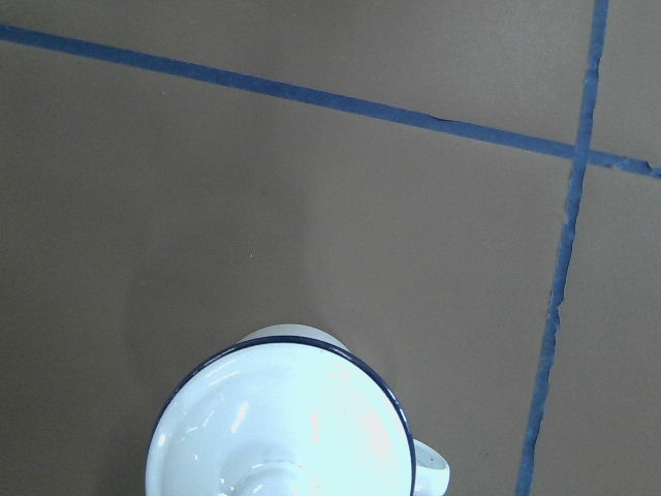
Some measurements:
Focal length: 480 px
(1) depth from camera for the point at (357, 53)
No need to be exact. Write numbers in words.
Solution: Thirty-one centimetres
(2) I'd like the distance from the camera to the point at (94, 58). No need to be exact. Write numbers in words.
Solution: Thirty centimetres
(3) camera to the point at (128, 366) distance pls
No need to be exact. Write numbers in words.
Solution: Twenty-nine centimetres
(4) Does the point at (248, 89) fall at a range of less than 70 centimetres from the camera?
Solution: Yes
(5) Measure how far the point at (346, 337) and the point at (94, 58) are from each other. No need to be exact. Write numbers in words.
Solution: Twenty-three centimetres
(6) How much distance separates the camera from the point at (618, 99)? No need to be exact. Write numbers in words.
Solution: Thirty-two centimetres
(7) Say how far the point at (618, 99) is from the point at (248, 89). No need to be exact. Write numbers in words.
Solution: Twenty-four centimetres
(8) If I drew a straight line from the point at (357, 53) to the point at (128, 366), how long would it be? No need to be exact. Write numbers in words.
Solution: Twenty-four centimetres
